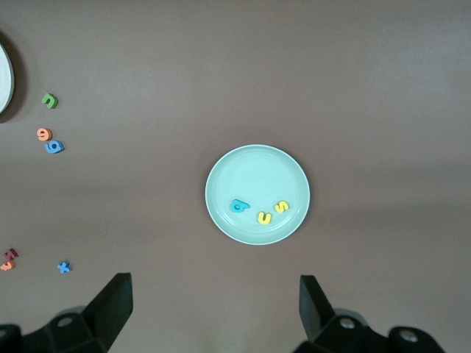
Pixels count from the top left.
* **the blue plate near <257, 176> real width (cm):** 19.8
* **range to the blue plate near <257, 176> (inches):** 21.9
